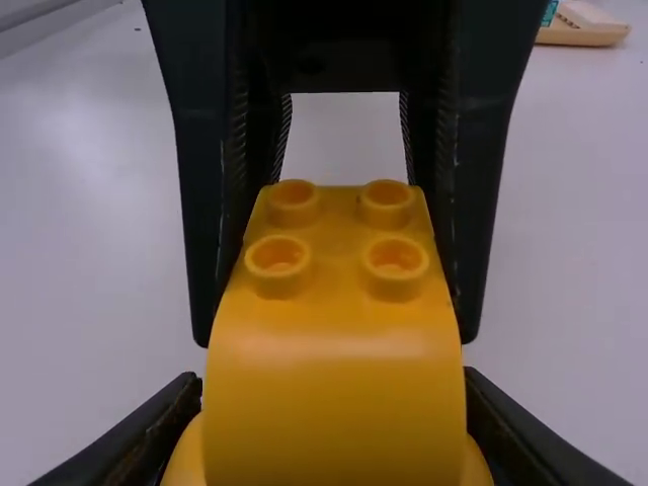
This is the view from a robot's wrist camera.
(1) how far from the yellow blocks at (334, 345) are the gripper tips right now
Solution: The yellow blocks at (334, 345) is located 4.7 centimetres from the end effector's fingertips.
